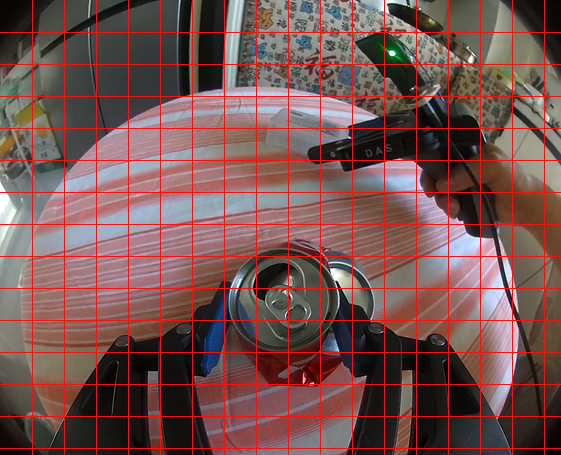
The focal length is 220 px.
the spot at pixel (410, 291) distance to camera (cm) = 15.1
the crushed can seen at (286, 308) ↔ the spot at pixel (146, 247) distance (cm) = 11.5
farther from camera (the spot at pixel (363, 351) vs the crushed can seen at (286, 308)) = crushed can seen at (286, 308)
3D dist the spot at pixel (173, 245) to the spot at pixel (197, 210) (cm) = 3.6
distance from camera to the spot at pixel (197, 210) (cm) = 16.6
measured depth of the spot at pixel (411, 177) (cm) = 25.8
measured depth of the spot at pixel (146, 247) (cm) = 13.9
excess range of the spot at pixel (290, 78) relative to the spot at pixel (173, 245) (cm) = 52.7
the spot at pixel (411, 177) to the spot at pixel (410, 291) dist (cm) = 18.4
